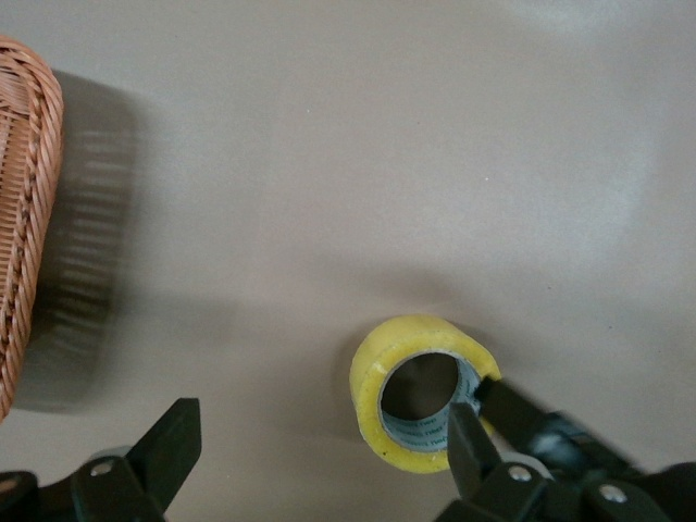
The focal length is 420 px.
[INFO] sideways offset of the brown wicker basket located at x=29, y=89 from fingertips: 0.169 metres left
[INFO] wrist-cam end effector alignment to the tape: 0.055 metres right, 0.084 metres down
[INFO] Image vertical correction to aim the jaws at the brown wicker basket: up
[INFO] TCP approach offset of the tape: 0.140 metres
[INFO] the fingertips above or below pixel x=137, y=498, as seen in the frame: above
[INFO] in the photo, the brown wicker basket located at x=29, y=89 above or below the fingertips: above
